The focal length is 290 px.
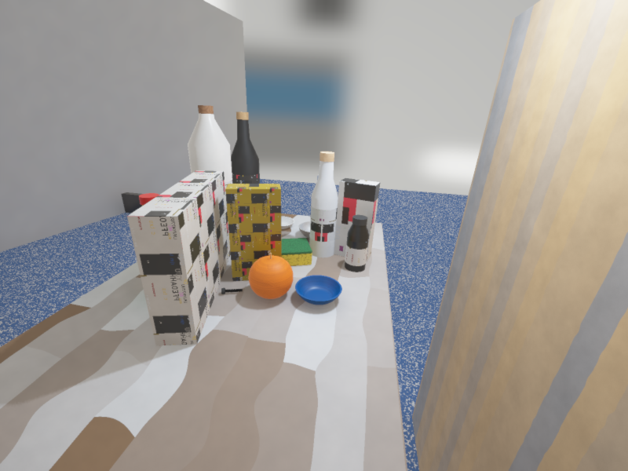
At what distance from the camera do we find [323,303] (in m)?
0.480

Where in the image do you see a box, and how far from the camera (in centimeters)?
(182,254), 35.0 centimeters

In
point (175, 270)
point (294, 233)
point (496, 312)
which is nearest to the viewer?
point (175, 270)

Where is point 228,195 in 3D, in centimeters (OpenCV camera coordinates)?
(-14.5, -6.9, 49.1)

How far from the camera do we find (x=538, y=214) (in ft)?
1.624

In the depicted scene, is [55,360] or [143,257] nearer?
[143,257]

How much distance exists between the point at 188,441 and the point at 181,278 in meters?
0.173

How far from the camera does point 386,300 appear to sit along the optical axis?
521 millimetres

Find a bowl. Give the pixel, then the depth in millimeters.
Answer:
[318, 289], 537 millimeters

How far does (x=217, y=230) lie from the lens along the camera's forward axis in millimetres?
532

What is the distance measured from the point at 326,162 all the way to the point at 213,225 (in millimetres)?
259

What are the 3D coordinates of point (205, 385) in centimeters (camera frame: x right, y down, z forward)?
(-13.0, 17.9, 34.6)

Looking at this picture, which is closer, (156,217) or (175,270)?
(156,217)

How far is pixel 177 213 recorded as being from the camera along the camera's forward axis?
33.8 cm

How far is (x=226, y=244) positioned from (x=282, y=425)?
388 mm

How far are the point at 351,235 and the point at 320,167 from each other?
0.158 m

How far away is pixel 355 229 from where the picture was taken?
1.904 ft

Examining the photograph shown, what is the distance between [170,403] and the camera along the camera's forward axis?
0.323m

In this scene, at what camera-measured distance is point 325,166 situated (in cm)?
60.0
